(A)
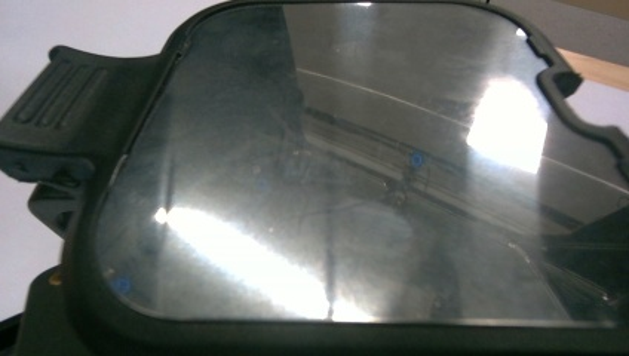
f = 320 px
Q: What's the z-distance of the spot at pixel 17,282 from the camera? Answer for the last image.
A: The depth of the spot at pixel 17,282 is 12.7 centimetres.
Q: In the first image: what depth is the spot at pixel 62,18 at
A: The estimated depth of the spot at pixel 62,18 from the camera is 25.0 centimetres.
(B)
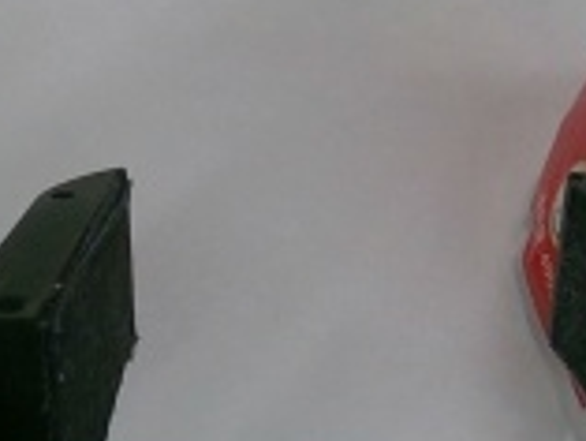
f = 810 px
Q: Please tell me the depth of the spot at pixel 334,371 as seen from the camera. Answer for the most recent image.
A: The photo places the spot at pixel 334,371 at a depth of 19.6 centimetres.
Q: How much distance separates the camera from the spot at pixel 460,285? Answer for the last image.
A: In camera coordinates, the spot at pixel 460,285 has a depth of 21.5 centimetres.
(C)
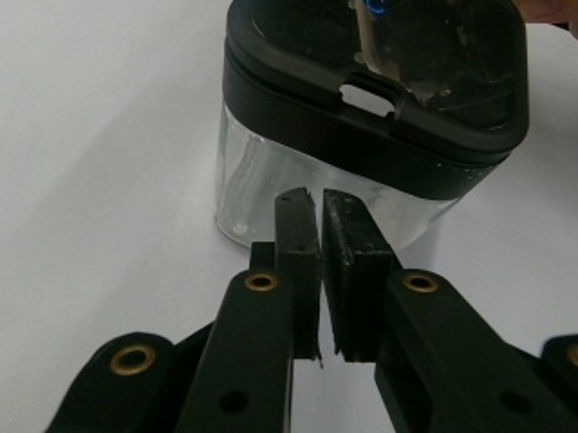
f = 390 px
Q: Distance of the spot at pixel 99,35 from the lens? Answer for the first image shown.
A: Measured from the camera, the spot at pixel 99,35 is 23.7 centimetres away.
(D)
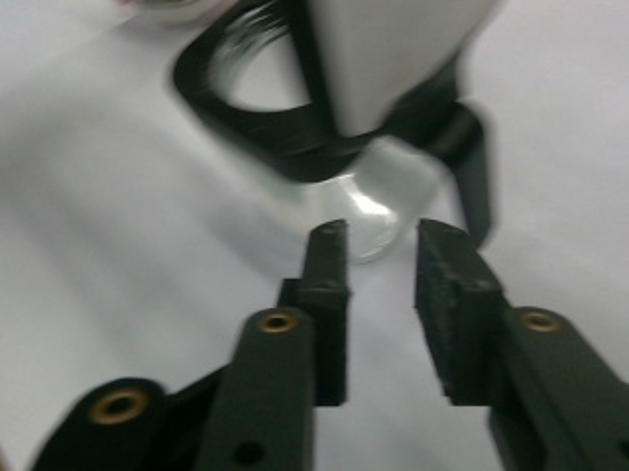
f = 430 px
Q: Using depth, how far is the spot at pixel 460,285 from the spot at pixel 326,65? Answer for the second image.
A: The straight-line distance between the spot at pixel 460,285 and the spot at pixel 326,65 is 7.7 centimetres.
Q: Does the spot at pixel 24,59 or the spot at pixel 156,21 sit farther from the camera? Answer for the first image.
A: Of the pair the spot at pixel 24,59 and the spot at pixel 156,21, the one farther out is the spot at pixel 156,21.
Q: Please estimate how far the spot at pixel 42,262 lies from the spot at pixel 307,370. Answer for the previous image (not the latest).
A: The distance separating the spot at pixel 42,262 and the spot at pixel 307,370 is roughly 10.2 centimetres.
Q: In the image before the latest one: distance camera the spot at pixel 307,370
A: The spot at pixel 307,370 sits 13.8 centimetres from the camera.
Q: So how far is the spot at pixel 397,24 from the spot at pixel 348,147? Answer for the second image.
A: The real-world distance between the spot at pixel 397,24 and the spot at pixel 348,147 is approximately 5.2 centimetres.
